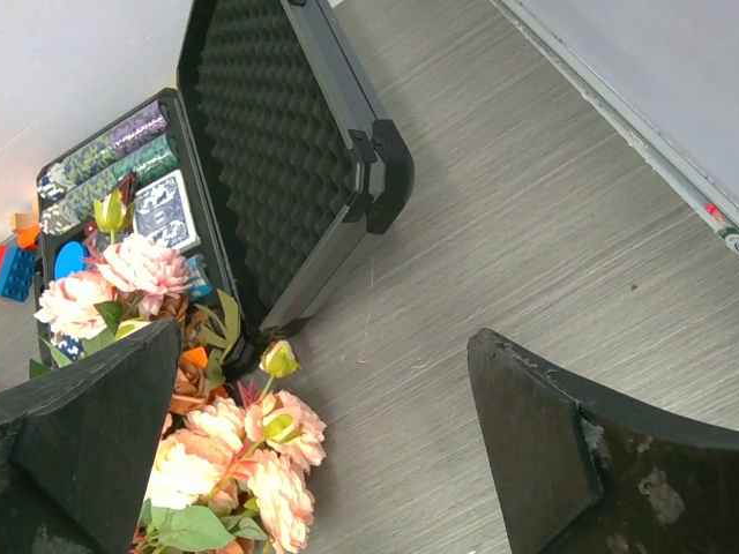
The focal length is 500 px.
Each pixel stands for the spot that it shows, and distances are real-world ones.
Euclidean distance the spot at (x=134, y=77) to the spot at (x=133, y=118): 6.6 centimetres.
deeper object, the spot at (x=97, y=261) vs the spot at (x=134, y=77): The spot at (x=134, y=77).
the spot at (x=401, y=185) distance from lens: 28.4 centimetres.
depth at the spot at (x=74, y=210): 51.6 centimetres.
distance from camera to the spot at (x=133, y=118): 52.4 centimetres.
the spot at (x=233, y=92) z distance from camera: 45.8 centimetres.
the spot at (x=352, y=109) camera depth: 28.8 centimetres.
